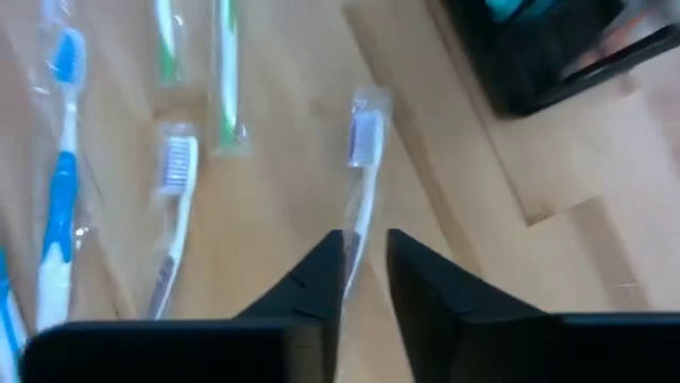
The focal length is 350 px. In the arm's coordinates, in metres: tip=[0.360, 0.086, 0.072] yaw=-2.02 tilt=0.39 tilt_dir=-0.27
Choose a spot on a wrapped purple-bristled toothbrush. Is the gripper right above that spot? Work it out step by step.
Wrapped purple-bristled toothbrush: at (361, 192)
Spot straight below the gripper: (368, 222)
Error right in the picture ≈ -0.004 m
Error up in the picture ≈ 0.018 m
Picture right, in the arm's axes = (cos(yaw), sin(yaw)) = (cos(-2.02), sin(-2.02)) = (-0.434, -0.901)
Picture up, in the arm's axes = (-sin(yaw), cos(yaw)) = (0.901, -0.434)
Move = error right × picture right + error up × picture up = -0.004 × (-0.434, -0.901) + 0.018 × (0.901, -0.434) = (0.018, -0.004) m
Goal = tip + move = (0.360, 0.086) + (0.018, -0.004) = (0.378, 0.082) m
Distance to move = √(0.018² + (-0.004)²) = 0.018 m
Lined up (within 0.02 m)? 0.018 < 0.02, so yes
